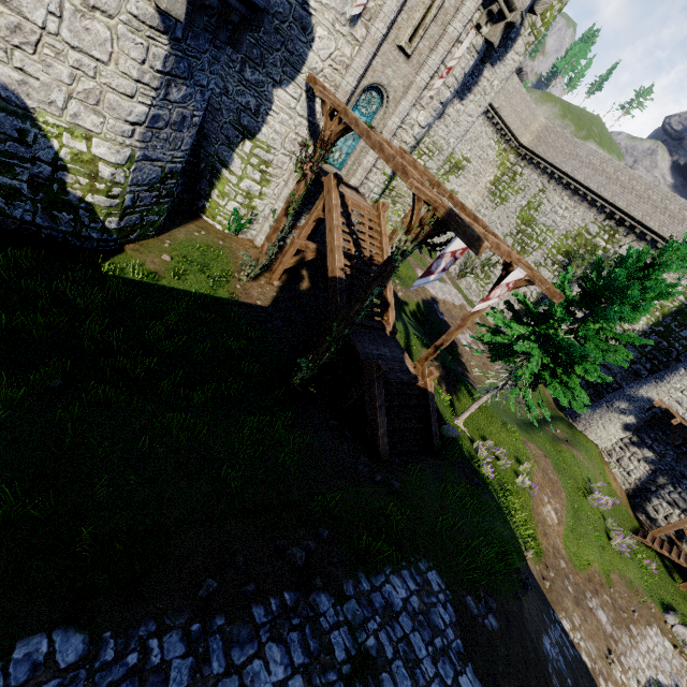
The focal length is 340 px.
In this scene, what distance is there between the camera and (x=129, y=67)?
851 centimetres

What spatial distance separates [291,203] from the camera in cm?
1305

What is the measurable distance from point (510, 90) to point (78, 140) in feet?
113

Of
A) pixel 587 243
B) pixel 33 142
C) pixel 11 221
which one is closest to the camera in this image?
pixel 33 142

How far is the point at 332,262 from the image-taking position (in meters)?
13.4

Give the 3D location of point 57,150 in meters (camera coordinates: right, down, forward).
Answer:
(-7.64, -5.15, 9.18)

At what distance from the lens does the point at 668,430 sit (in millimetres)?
23469

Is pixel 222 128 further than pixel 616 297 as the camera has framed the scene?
Yes

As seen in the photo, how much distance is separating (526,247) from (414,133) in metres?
22.1

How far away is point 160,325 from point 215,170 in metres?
9.11

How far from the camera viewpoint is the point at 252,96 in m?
14.1

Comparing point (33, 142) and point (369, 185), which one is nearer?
point (33, 142)

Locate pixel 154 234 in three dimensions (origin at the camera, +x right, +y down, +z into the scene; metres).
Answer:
(-7.50, -4.31, 13.60)

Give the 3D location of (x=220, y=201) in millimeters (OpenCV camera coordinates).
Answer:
(-5893, -6819, 16469)

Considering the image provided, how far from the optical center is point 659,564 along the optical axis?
2027 cm

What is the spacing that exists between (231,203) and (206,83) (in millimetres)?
6075

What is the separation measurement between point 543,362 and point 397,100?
1320 cm

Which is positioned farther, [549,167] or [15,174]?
[549,167]

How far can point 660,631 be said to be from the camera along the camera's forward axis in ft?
52.3

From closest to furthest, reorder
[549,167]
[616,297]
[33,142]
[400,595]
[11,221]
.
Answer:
[400,595] < [33,142] < [11,221] < [616,297] < [549,167]

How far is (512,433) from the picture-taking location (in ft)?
61.3

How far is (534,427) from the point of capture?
2250 cm

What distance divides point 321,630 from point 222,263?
13906 millimetres
